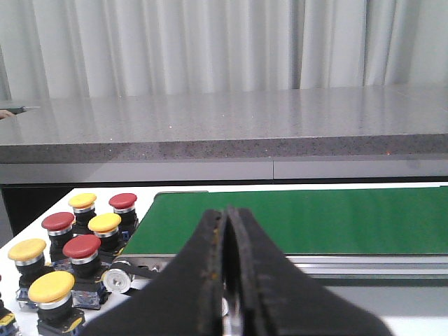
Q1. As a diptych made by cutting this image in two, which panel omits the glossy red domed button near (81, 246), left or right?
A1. right

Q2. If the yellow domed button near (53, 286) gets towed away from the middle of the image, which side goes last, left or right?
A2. right

